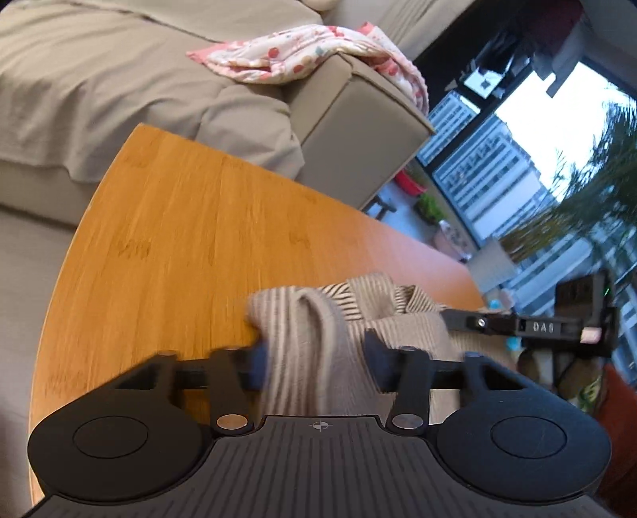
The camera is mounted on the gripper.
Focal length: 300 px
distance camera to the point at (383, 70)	53 cm
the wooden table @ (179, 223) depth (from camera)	17 cm
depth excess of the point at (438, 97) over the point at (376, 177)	39 cm
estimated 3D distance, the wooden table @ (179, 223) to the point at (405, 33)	98 cm
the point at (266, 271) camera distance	19 cm
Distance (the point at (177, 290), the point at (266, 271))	6 cm
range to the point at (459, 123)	247 cm
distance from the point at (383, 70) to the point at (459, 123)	249 cm
